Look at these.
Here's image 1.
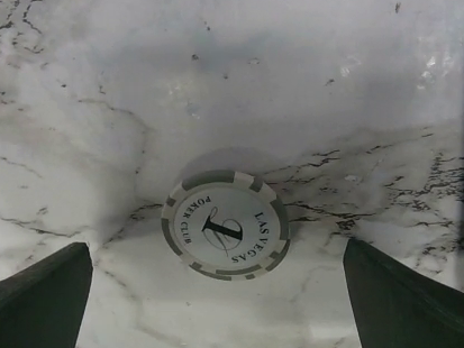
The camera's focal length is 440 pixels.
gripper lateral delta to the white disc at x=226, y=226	right by 3 millimetres
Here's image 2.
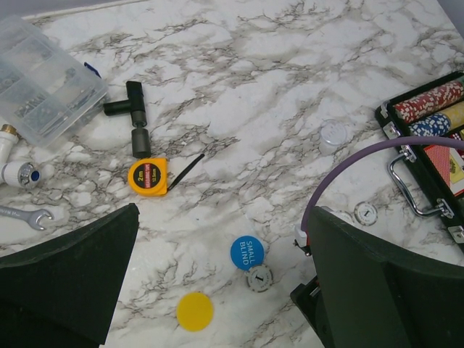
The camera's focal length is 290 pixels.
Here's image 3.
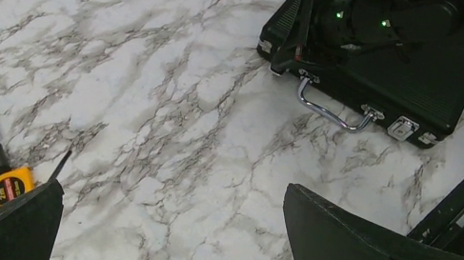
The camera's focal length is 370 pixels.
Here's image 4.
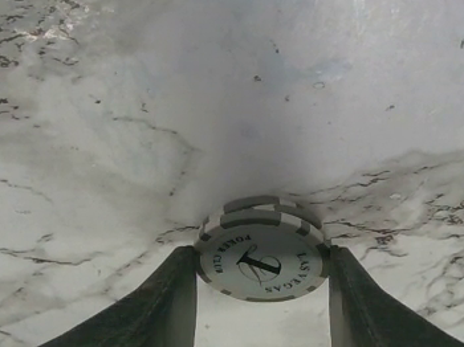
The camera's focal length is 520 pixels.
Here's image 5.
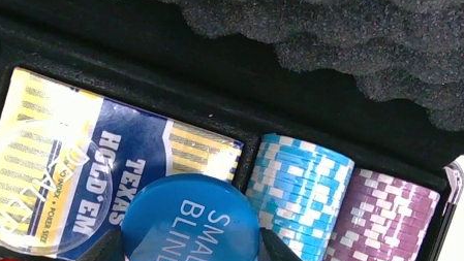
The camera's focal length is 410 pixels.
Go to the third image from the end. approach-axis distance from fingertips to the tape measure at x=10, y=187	184 millimetres
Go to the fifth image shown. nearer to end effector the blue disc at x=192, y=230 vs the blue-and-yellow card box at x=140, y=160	the blue disc
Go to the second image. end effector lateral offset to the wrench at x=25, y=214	left by 289 millimetres
